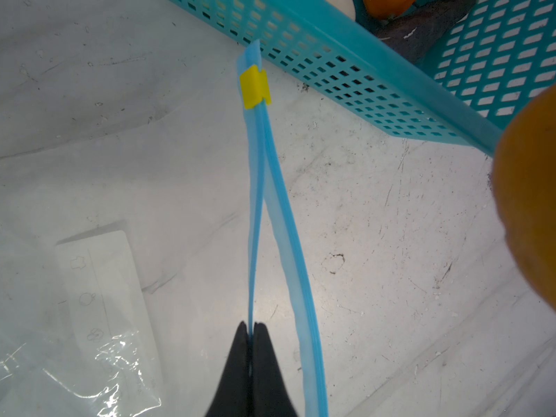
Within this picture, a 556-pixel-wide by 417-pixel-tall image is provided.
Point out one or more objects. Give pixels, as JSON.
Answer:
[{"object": "zipper", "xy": [255, 216]}]

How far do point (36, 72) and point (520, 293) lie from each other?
0.541 meters

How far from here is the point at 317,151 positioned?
220 millimetres

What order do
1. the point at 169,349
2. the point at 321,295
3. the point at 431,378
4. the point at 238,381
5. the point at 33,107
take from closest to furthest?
the point at 238,381, the point at 33,107, the point at 169,349, the point at 321,295, the point at 431,378

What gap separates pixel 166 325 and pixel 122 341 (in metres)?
0.035

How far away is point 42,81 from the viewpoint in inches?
5.71

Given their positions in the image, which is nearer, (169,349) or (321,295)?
(169,349)

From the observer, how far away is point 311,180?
222 millimetres

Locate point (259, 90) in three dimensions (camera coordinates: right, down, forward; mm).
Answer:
(-8, -45, 95)

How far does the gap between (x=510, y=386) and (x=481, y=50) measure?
390 millimetres

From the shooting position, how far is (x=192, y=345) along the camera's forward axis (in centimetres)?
19.8

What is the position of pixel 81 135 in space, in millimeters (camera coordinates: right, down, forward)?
(-143, -50, 156)

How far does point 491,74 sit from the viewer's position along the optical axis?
0.202m

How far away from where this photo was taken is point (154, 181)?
17.5 cm

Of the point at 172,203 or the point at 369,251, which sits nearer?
the point at 172,203

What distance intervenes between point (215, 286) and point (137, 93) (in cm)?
15.8

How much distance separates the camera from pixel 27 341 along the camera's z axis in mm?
156

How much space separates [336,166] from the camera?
0.228 m
